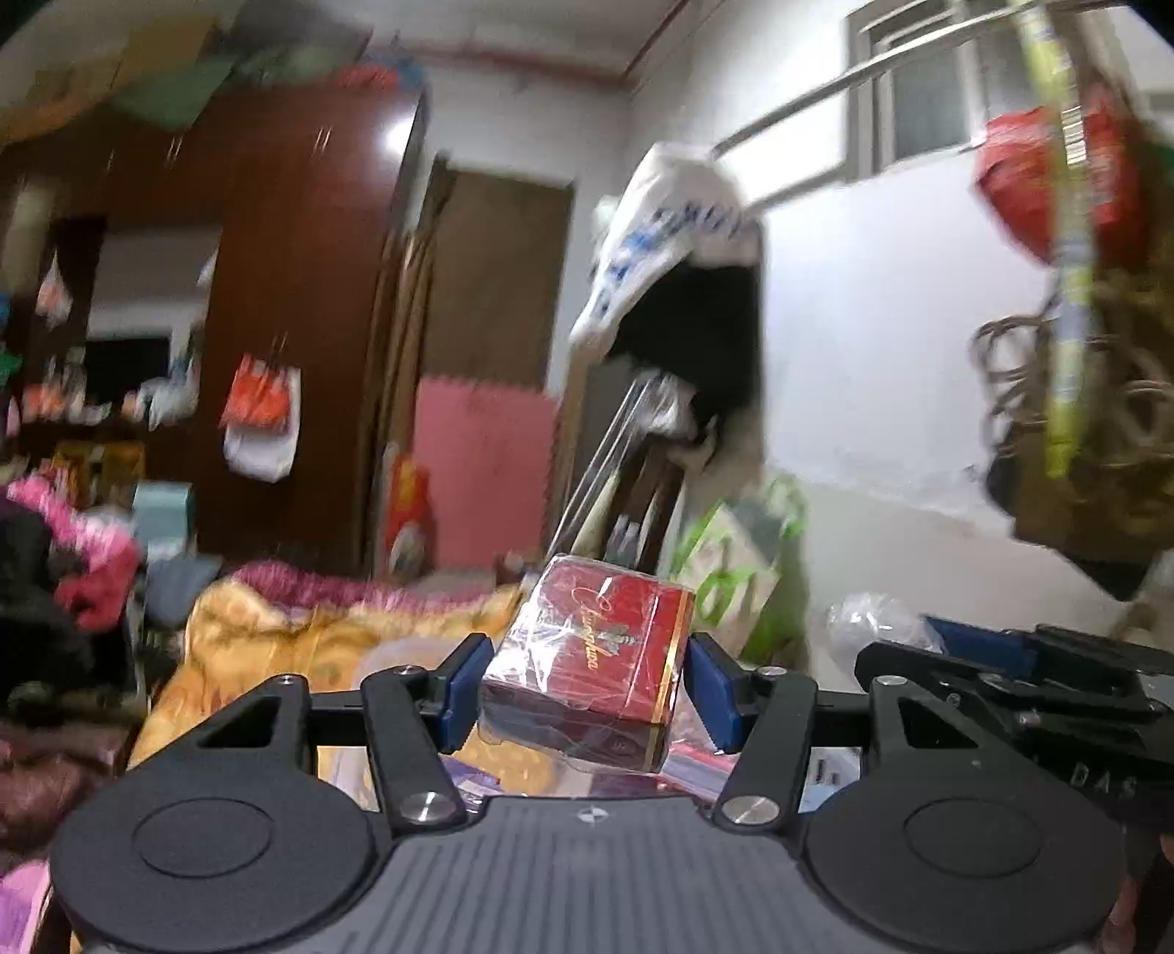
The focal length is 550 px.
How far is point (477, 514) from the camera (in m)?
2.735
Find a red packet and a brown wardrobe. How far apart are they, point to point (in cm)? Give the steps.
Red packet: pixel (585, 674), depth ≈ 13.3 cm
Brown wardrobe: pixel (303, 177), depth ≈ 174.1 cm
Offset in the image plane ≈ 191.4 cm
Depth offset = 174.1 − 13.3 = 160.8 cm
Total distance = √(offset in the image plane² + depth offset²) = √(191.4² + 160.8²) = 250.0 cm
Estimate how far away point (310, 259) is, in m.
1.865
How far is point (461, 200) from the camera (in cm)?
241.9
